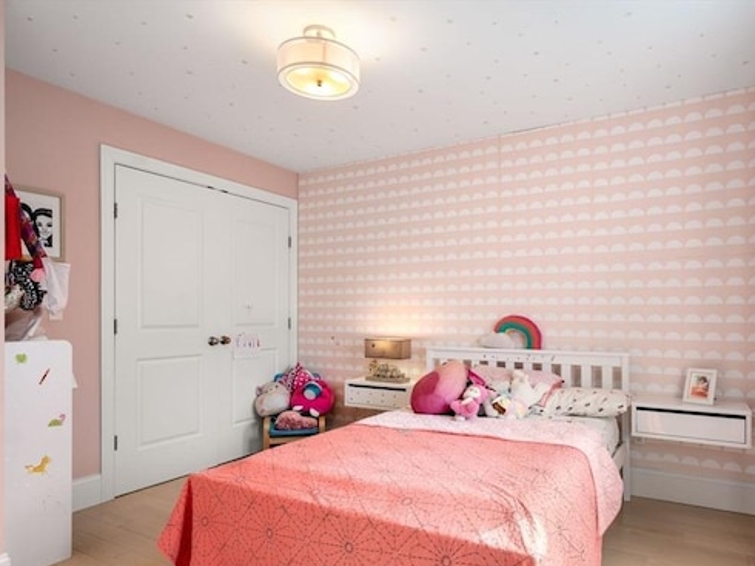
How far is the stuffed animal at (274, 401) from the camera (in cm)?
425.4
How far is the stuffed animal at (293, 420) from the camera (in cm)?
405.5
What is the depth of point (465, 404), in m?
2.938
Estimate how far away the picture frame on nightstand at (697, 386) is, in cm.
302.1
